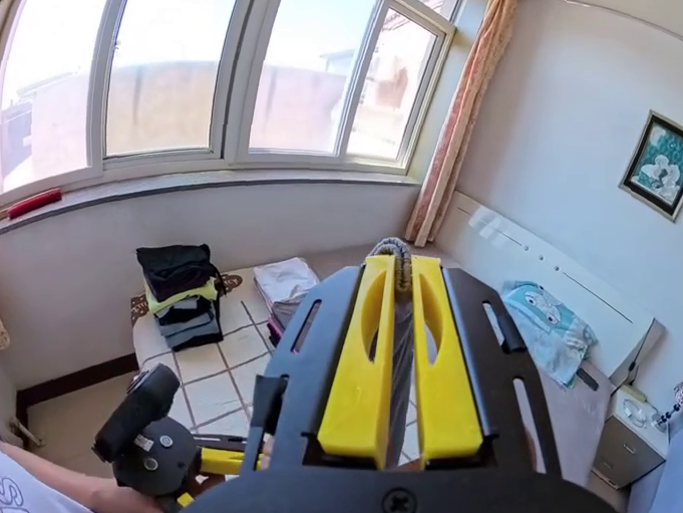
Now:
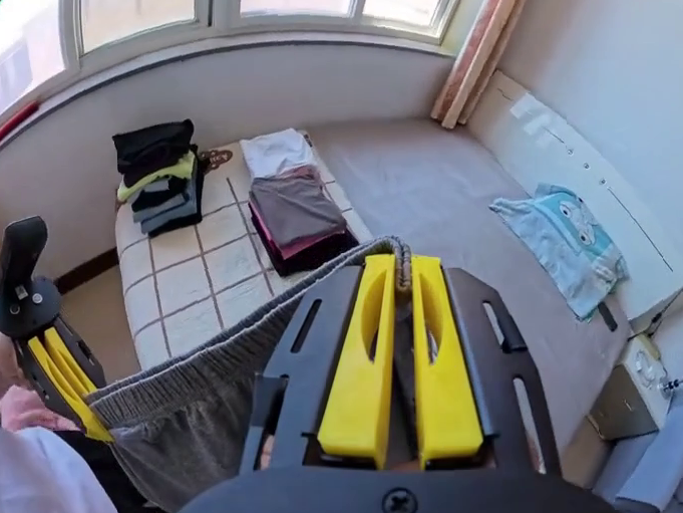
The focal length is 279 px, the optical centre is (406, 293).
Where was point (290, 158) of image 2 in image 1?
[300, 284]
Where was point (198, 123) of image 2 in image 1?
[213, 249]
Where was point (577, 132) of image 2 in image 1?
[527, 231]
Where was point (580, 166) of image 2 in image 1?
[536, 259]
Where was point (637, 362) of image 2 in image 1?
[626, 410]
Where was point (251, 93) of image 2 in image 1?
[258, 225]
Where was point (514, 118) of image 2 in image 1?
[472, 229]
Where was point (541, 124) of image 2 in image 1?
[494, 228]
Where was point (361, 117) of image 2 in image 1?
[347, 245]
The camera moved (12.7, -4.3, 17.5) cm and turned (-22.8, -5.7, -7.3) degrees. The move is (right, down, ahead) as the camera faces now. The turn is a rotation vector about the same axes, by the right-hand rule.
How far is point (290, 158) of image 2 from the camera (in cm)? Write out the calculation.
Match in image 1: (300, 284)
Lens distortion: too large to triangulate
Depth: about 96.3 cm
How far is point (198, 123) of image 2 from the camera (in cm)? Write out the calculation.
Match in image 1: (213, 249)
Lens distortion: too large to triangulate
Depth: about 89.4 cm
